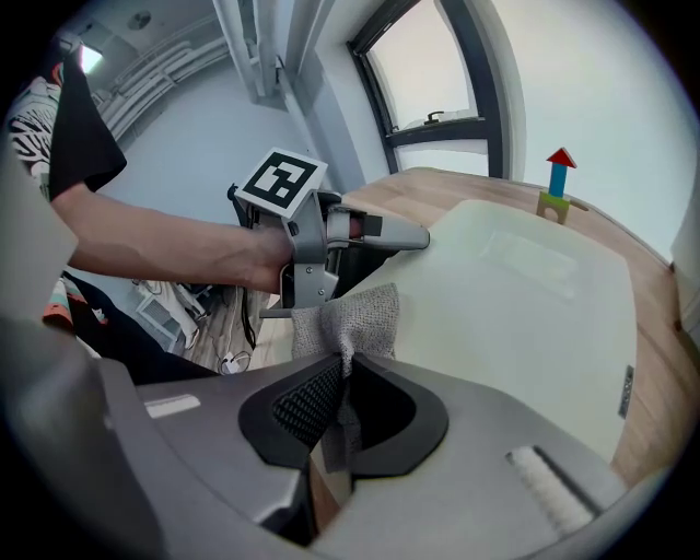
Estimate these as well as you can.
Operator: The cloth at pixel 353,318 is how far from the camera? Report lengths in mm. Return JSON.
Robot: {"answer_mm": 107}
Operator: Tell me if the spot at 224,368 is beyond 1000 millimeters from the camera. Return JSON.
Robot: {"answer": true}
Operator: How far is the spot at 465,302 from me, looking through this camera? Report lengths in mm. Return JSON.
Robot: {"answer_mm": 110}
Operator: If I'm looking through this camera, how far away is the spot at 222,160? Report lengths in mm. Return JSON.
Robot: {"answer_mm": 1378}
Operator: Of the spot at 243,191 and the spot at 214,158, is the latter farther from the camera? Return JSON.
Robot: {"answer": true}
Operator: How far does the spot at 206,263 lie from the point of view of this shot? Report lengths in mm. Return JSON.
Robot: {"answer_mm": 124}
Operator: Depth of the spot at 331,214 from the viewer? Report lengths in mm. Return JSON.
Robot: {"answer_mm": 143}
